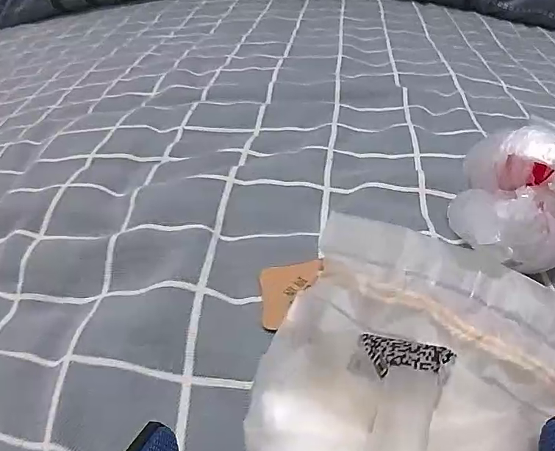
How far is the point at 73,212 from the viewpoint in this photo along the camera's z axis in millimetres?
223

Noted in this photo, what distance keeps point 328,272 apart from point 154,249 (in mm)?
85

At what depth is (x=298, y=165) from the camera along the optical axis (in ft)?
0.805

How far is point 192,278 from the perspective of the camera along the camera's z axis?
0.183 m

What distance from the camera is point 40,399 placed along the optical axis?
141mm

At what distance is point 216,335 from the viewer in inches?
6.42

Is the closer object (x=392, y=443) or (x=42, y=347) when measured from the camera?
(x=392, y=443)

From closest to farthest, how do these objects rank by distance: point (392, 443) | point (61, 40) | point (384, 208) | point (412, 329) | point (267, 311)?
point (392, 443), point (412, 329), point (267, 311), point (384, 208), point (61, 40)

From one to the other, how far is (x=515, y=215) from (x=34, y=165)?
0.910 ft

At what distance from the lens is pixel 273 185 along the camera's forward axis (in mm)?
232

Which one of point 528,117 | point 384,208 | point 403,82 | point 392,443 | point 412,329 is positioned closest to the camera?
point 392,443

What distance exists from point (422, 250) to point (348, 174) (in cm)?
10.5

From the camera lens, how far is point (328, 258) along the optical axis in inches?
6.19

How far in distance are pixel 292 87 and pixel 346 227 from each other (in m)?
0.207

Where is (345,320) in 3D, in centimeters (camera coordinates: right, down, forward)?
(1.9, 2.7, 12.7)

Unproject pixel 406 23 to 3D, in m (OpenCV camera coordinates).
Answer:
(0.145, -0.252, 0.500)

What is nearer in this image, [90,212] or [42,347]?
[42,347]

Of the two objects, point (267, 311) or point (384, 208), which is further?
point (384, 208)

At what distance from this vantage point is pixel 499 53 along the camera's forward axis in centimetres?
44.5

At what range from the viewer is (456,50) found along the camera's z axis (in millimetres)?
433

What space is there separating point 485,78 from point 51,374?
0.393 metres

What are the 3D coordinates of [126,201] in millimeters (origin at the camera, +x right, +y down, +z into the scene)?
(-79, -15, 227)

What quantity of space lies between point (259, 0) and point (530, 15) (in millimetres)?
393
